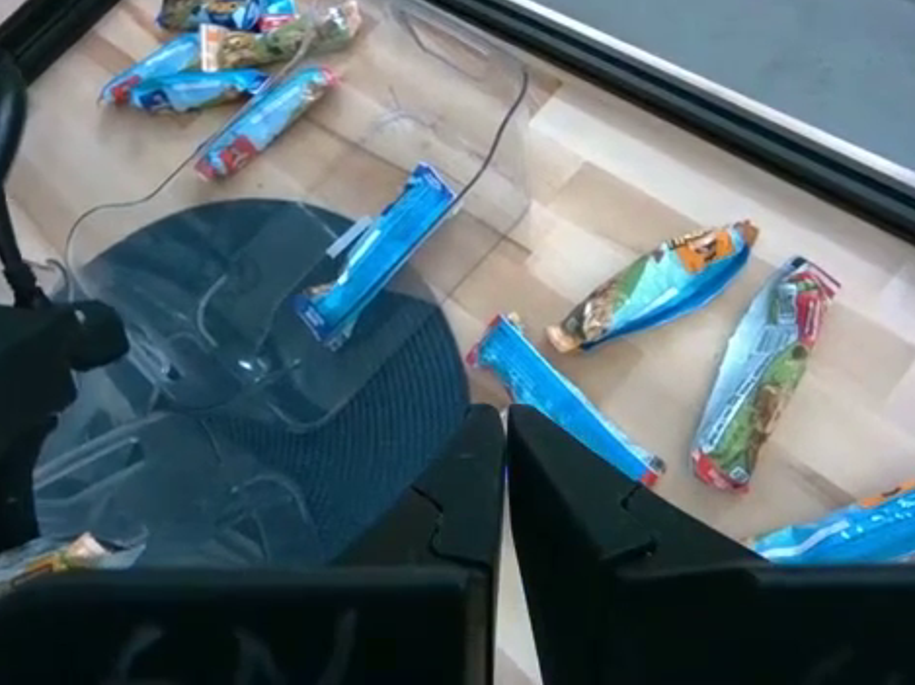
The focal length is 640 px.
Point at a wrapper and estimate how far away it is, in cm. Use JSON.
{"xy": [773, 340], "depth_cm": 33.9}
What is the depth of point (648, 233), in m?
0.39
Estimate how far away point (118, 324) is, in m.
0.29
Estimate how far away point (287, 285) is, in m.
0.44
